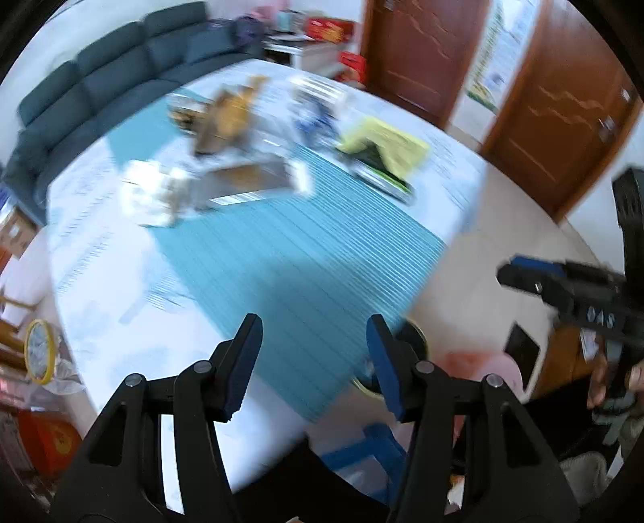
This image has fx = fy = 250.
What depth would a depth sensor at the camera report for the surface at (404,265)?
25.8 cm
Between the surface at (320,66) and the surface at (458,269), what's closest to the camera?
The surface at (458,269)
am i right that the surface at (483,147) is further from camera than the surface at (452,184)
Yes
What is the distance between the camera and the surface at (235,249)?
25.5 cm
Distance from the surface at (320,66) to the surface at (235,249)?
202.0 cm
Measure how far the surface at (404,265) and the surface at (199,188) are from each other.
27.1 cm
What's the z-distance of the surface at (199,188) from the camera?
29.5 cm
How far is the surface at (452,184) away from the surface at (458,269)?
88.3 cm
